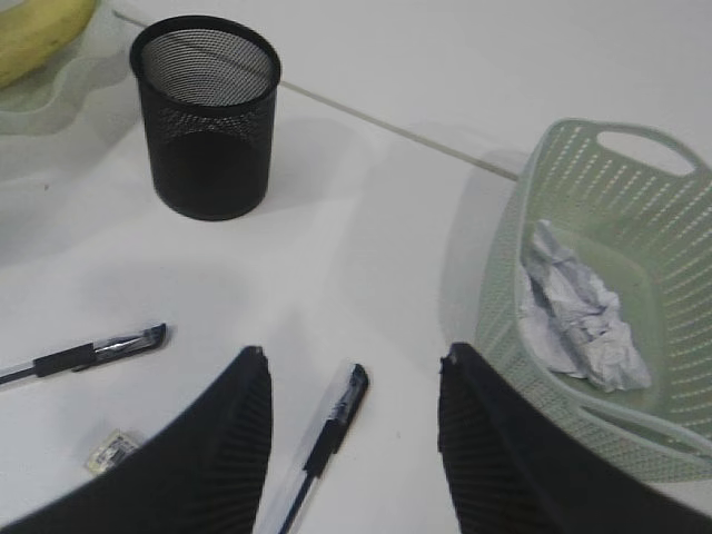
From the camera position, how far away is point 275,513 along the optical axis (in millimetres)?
282

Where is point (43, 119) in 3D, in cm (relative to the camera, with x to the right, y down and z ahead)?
(-20.9, -8.4, 36.5)

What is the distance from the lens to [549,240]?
323 millimetres

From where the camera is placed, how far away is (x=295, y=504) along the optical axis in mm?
282

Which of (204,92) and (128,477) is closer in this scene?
(128,477)

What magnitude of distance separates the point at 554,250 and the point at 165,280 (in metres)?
0.24

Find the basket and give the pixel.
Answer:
[624,150]

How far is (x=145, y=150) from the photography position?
0.40 meters

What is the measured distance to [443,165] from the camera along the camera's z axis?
45.6cm

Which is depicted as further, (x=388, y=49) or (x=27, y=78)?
(x=388, y=49)

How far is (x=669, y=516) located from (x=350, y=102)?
0.45 m

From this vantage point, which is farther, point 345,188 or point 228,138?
point 345,188

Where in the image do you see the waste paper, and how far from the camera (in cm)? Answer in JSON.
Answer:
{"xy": [580, 313], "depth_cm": 33.1}

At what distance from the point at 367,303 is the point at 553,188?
17.2cm

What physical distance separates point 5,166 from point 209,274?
159 millimetres

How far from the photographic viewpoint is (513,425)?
0.08 metres

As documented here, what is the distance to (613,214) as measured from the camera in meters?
0.42

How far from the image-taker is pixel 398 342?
352 mm

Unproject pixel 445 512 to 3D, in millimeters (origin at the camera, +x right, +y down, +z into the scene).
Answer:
(48, 145, 299)
